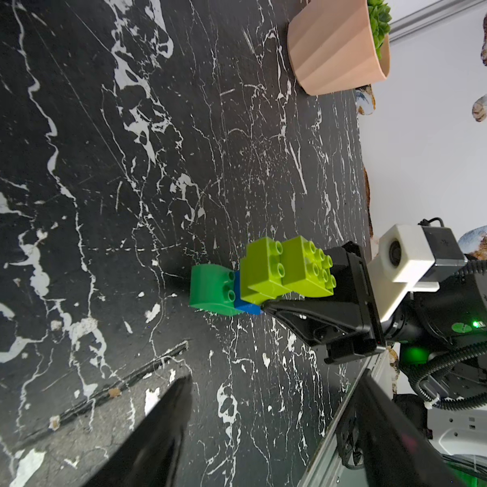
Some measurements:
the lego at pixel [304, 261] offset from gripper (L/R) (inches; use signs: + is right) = 0.8
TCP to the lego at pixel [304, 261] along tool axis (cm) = 11.0
